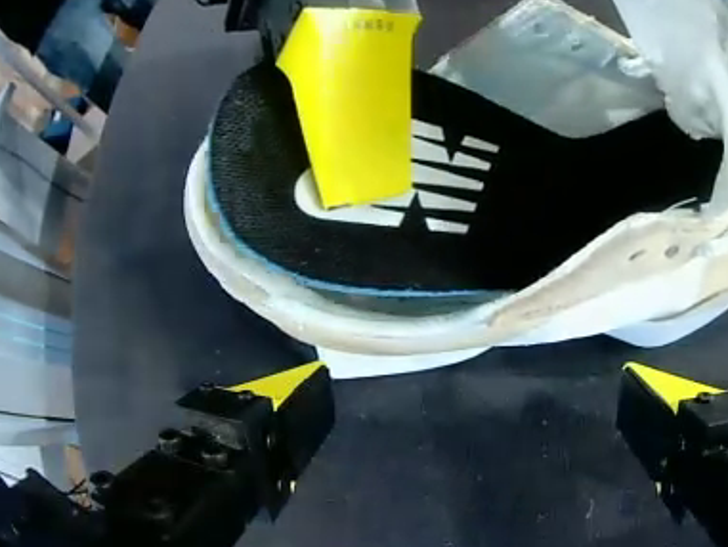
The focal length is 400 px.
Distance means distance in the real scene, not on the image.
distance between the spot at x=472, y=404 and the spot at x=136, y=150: 320 mm
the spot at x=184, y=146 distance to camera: 276 mm
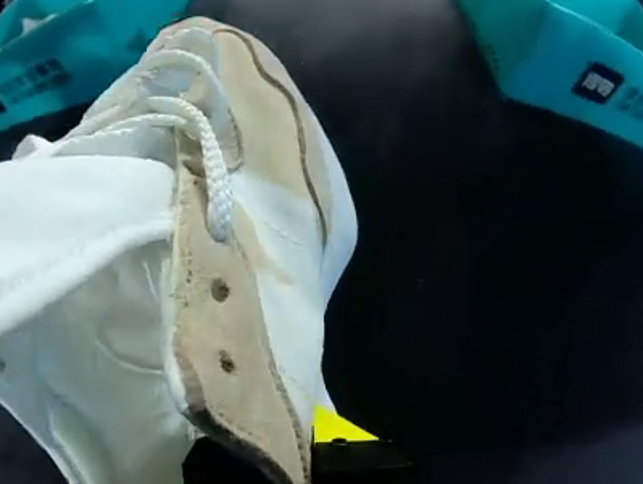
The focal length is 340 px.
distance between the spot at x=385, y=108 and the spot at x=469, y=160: 92 mm
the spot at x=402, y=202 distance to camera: 272 mm
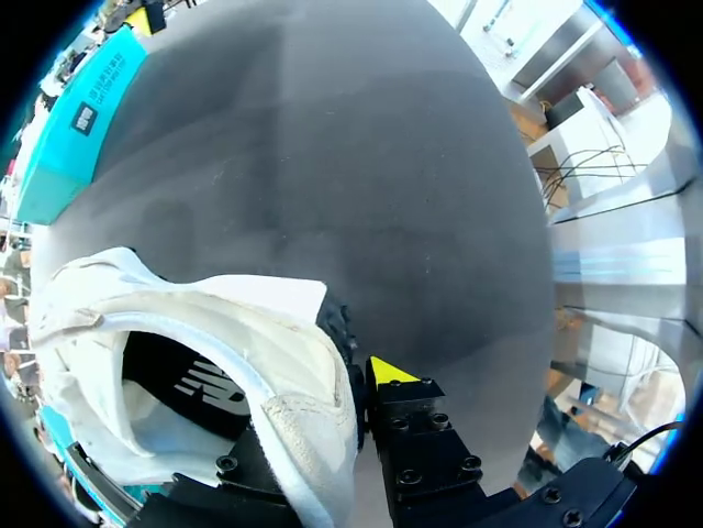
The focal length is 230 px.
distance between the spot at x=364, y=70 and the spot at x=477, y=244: 231 mm
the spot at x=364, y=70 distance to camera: 196 mm
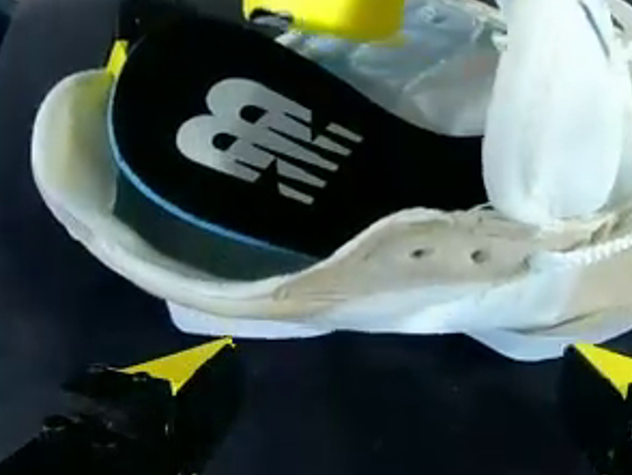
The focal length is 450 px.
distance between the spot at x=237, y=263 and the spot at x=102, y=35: 266 mm
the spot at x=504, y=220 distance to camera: 86 mm
